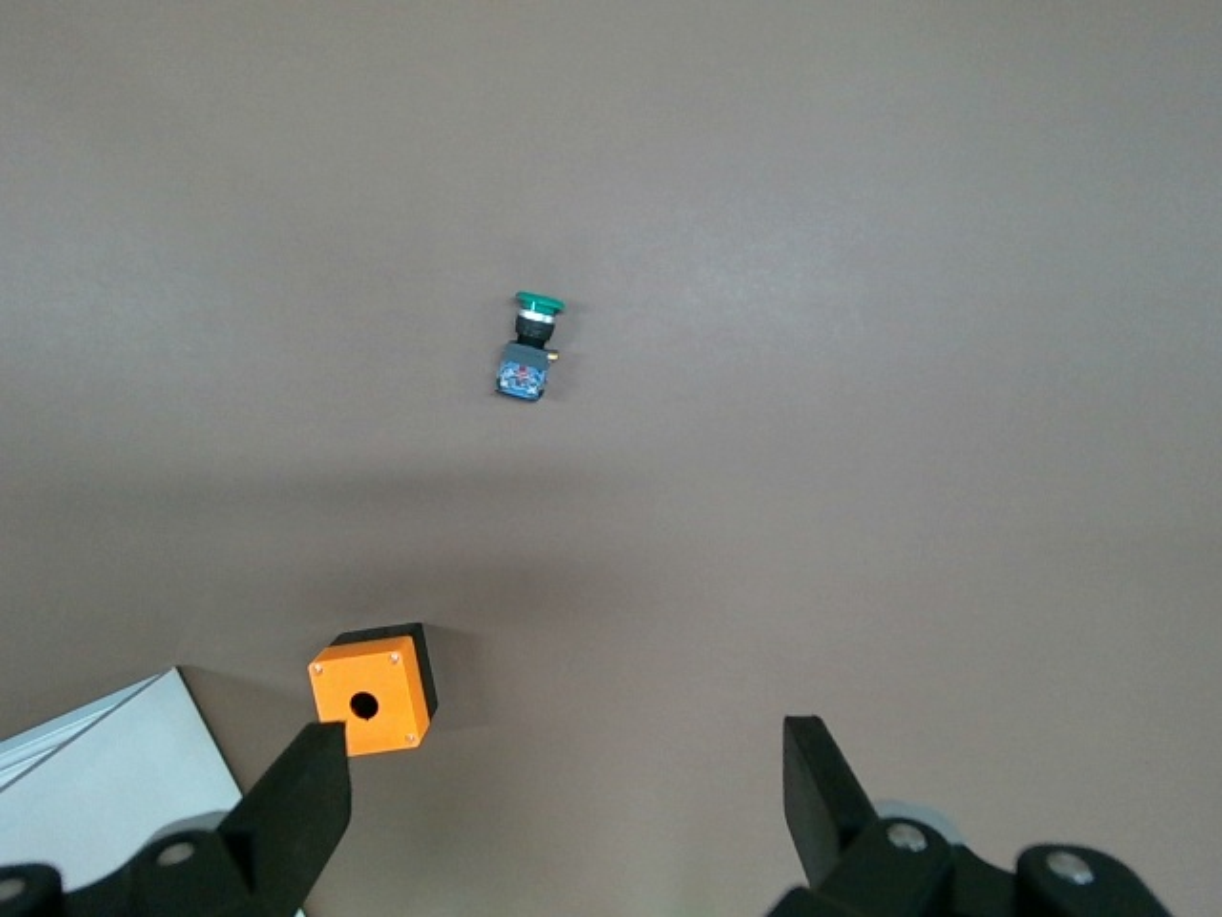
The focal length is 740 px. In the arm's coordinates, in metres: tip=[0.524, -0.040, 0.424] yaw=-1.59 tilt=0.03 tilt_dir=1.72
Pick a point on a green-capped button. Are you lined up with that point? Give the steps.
Green-capped button: at (529, 344)
Going straight down, the gripper lands at: (613, 470)
Error right in the picture ≈ -0.062 m
Error up in the picture ≈ 0.100 m
Picture right, in the arm's axes = (cos(yaw), sin(yaw)) = (cos(-1.59), sin(-1.59)) = (-0.019, -1.000)
Picture up, in the arm's axes = (-sin(yaw), cos(yaw)) = (1.000, -0.019)
Move = error right × picture right + error up × picture up = -0.062 × (-0.019, -1.000) + 0.100 × (1.000, -0.019) = (0.101, 0.060) m
New position = tip + move = (0.524, -0.040) + (0.101, 0.060) = (0.625, 0.020) m
Distance to move = √(0.101² + 0.060²) = 0.117 m
Lined up (within 0.02 m)? 0.117 ≥ 0.02, so no
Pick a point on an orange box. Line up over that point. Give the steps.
Orange box: at (375, 690)
Going straight down, the gripper lands at: (613, 470)
Error right in the picture ≈ -0.181 m
Error up in the picture ≈ -0.159 m
Picture right, in the arm's axes = (cos(yaw), sin(yaw)) = (cos(-1.59), sin(-1.59)) = (-0.019, -1.000)
Picture up, in the arm's axes = (-sin(yaw), cos(yaw)) = (1.000, -0.019)
Move = error right × picture right + error up × picture up = -0.181 × (-0.019, -1.000) + (-0.159) × (1.000, -0.019) = (-0.156, 0.184) m
New position = tip + move = (0.524, -0.040) + (-0.156, 0.184) = (0.368, 0.144) m
Distance to move = √((-0.156)² + 0.184²) = 0.241 m
Already lined up (within 0.02 m)? 0.241 ≥ 0.02, so no
